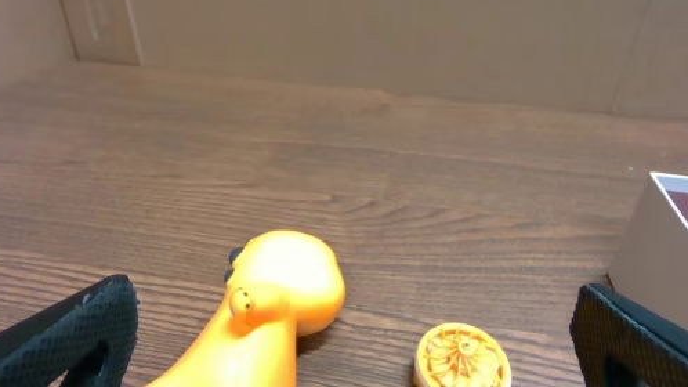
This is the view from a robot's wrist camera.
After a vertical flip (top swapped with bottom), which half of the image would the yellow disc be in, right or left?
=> right
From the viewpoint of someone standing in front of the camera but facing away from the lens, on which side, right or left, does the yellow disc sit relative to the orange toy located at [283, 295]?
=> right
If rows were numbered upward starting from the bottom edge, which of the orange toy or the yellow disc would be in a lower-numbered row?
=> the yellow disc
